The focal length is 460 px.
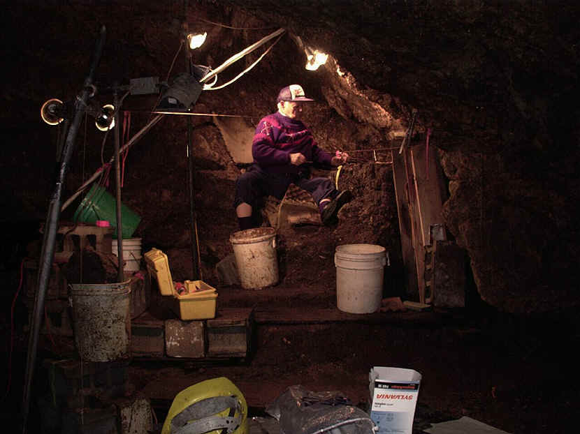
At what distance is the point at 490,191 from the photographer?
485cm

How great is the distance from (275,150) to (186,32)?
2106 mm

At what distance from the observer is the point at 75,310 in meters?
4.14

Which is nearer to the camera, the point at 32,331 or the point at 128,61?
the point at 32,331

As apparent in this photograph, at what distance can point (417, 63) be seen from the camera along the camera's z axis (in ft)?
13.8

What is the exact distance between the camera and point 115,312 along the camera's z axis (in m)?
4.12

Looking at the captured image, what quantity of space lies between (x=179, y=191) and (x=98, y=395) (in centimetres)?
371

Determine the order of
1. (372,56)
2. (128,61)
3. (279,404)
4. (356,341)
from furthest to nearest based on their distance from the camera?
(128,61) > (356,341) > (372,56) > (279,404)

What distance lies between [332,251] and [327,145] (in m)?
2.16

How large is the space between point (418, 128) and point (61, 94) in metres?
4.95

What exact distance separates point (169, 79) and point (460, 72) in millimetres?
2665

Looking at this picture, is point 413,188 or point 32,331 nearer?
point 32,331

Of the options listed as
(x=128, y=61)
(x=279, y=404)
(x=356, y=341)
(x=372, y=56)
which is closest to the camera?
(x=279, y=404)

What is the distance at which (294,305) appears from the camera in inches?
232

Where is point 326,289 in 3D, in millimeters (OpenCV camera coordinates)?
(498, 991, 6242)

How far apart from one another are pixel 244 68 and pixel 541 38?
4.84 metres

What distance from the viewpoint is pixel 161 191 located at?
7.02 metres

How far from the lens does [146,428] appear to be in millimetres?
3977

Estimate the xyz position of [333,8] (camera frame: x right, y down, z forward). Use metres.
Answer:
(0.35, -1.66, 3.64)

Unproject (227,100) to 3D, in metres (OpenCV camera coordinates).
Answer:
(-1.04, -1.93, 7.64)

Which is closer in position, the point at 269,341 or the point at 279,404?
the point at 279,404

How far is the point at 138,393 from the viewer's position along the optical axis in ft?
14.1

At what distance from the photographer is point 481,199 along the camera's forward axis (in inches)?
194
